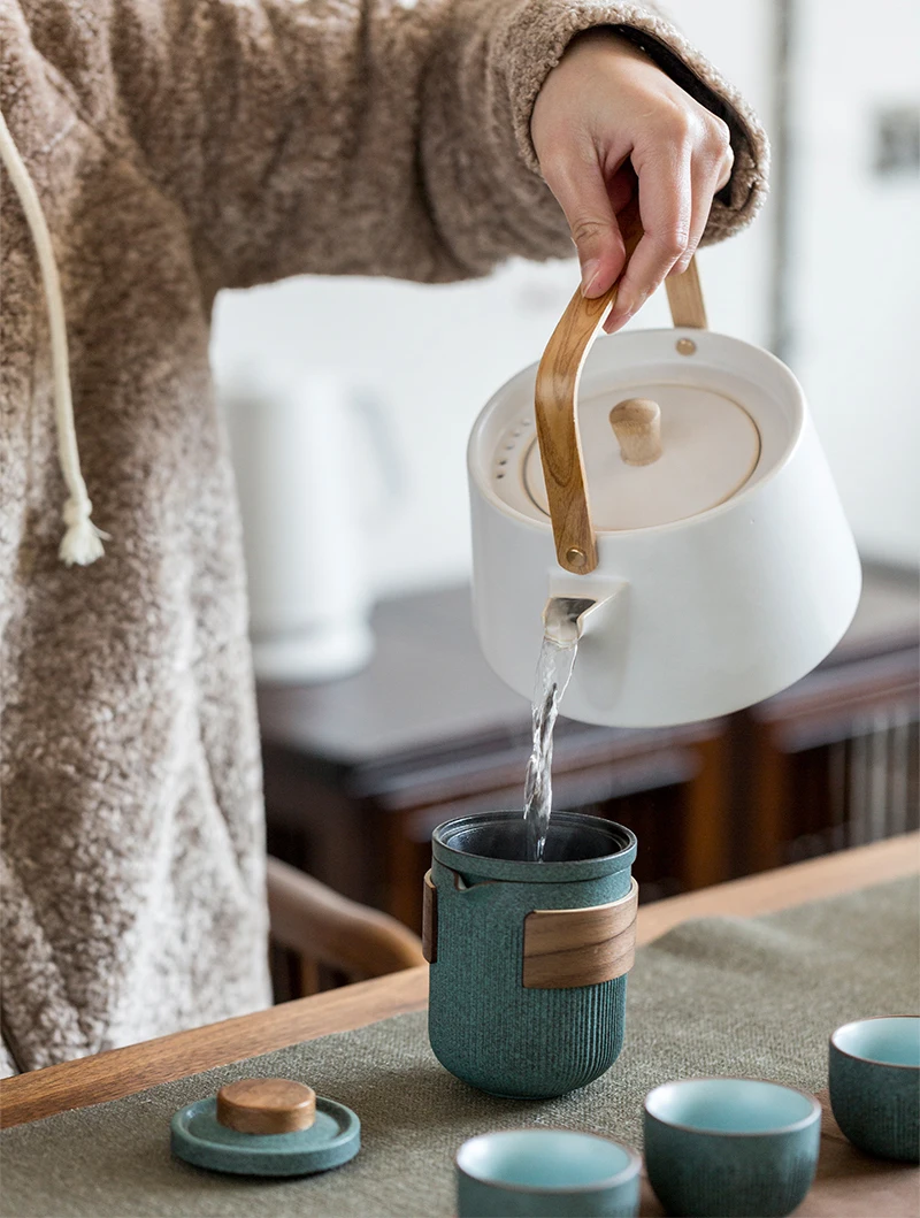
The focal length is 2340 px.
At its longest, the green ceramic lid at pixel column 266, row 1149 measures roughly 7 centimetres.
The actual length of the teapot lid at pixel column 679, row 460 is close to 11 centimetres.
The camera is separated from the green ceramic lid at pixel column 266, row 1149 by 90 centimetres.
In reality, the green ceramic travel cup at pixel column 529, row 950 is 8 centimetres wide.
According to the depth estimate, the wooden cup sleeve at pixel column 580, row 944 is 95 centimetres from the camera.
